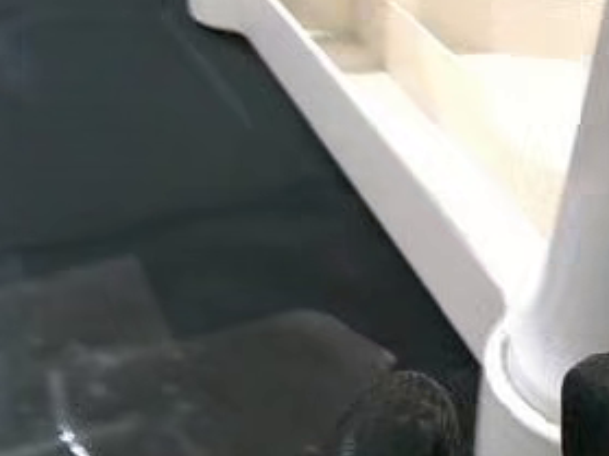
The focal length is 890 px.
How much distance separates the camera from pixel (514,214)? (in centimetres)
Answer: 29 centimetres.
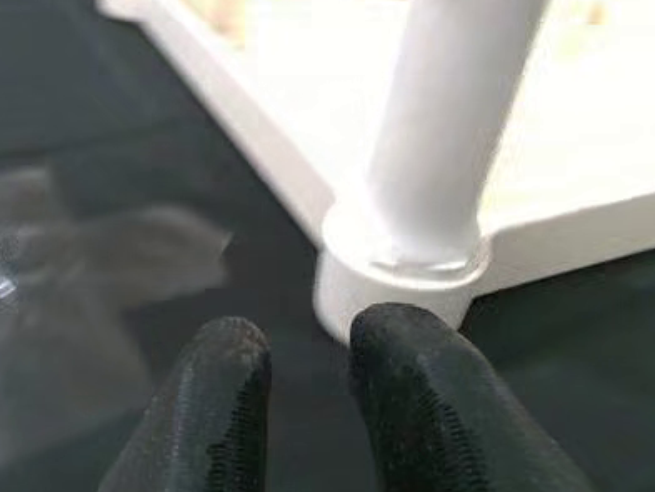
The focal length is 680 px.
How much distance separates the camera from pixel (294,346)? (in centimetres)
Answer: 22 centimetres.
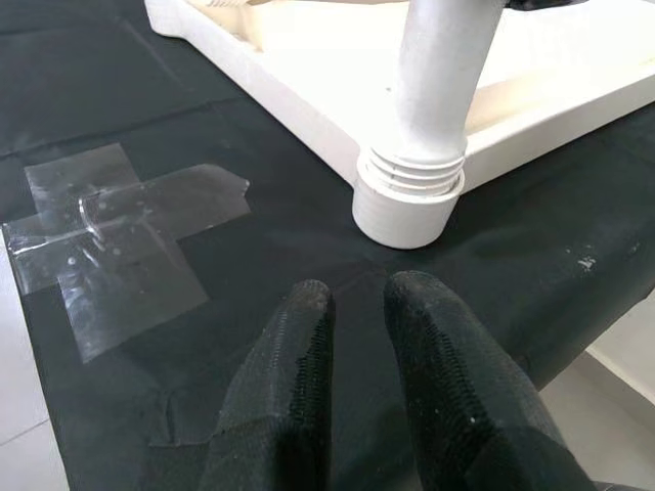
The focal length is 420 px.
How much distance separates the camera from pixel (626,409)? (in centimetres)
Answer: 85 centimetres.
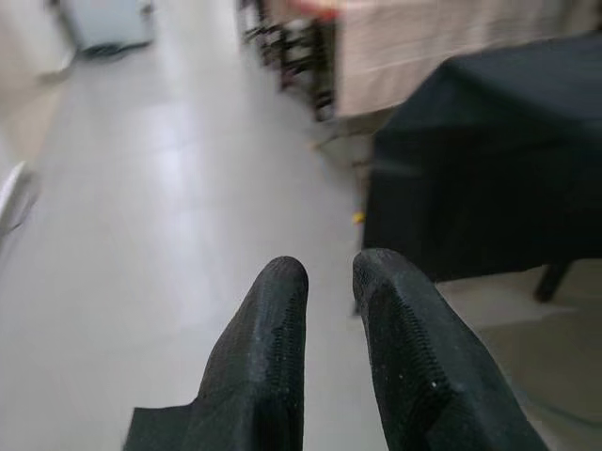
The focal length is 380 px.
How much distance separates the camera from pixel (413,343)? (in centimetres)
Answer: 6 centimetres.
